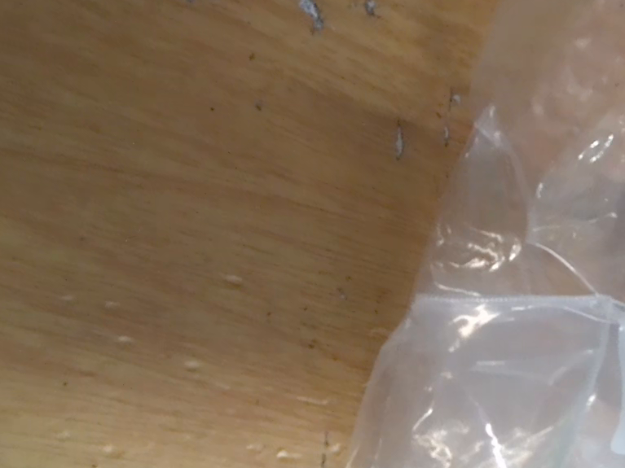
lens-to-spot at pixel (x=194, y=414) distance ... 139 mm
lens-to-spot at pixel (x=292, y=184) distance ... 137 mm
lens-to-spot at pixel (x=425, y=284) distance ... 136 mm
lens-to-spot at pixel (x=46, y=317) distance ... 141 mm
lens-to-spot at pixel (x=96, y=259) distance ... 140 mm
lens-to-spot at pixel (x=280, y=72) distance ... 137 mm
